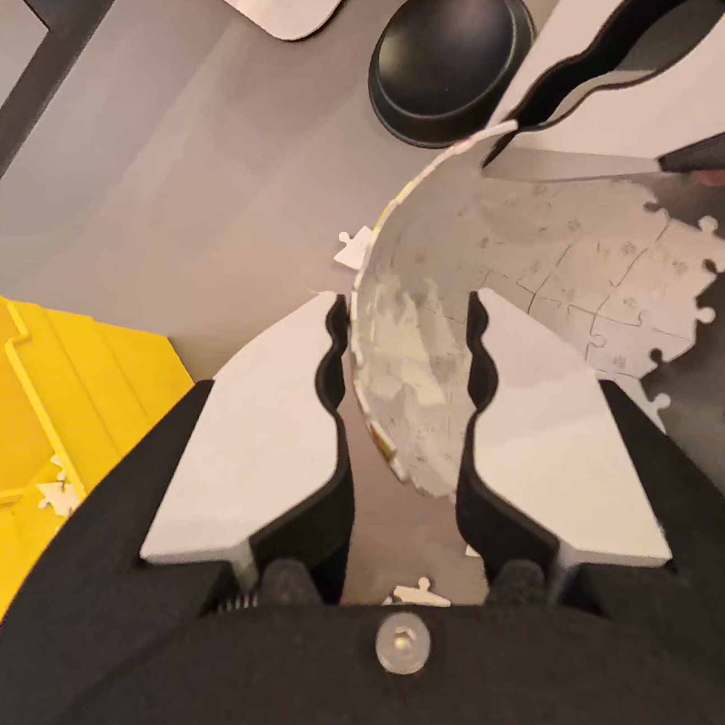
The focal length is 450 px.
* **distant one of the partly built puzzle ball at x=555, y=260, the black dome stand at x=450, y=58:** black dome stand
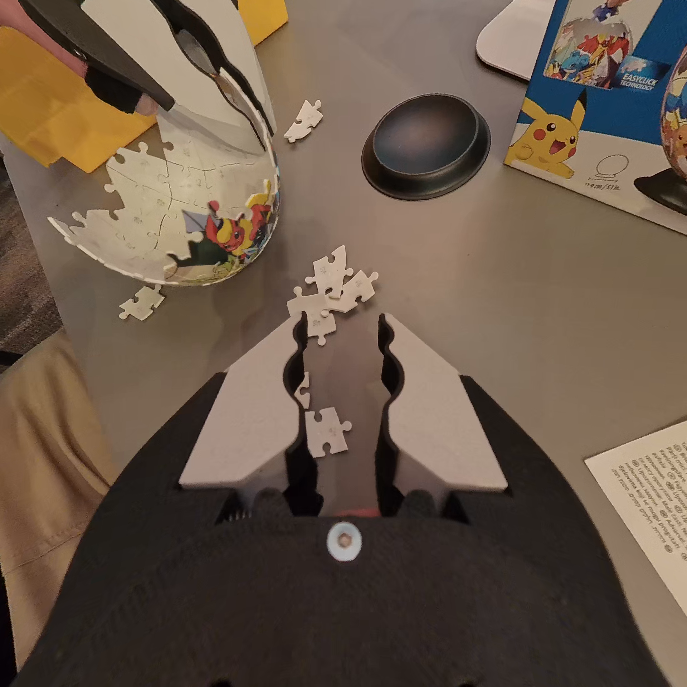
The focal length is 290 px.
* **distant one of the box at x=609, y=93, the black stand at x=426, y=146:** black stand
